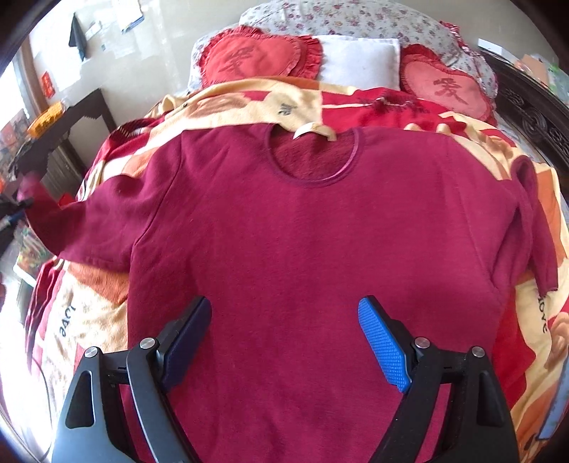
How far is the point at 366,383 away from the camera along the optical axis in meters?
0.124

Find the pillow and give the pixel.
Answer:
(359, 61)

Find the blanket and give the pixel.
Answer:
(89, 321)

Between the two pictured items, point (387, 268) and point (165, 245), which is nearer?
point (387, 268)

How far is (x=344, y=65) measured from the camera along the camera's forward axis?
18.77 inches

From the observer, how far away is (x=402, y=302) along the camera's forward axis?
0.143 m

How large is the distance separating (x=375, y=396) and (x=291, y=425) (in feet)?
0.211

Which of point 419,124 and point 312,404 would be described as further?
point 419,124

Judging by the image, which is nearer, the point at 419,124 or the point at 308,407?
the point at 308,407

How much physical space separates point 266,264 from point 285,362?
0.080 metres

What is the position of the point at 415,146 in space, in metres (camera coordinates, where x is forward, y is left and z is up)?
(0.185, -0.137, 0.097)

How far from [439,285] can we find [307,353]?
4.47 inches

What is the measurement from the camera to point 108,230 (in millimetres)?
219

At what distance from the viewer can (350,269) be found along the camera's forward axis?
0.532 feet

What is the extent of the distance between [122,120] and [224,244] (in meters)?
1.726

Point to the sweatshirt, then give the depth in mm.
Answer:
(313, 242), 176 mm

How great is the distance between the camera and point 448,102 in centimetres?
45.1

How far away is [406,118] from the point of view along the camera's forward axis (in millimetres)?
255

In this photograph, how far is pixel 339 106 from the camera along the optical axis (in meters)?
0.320

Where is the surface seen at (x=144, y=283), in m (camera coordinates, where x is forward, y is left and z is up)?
(0.168, 0.128, -0.040)
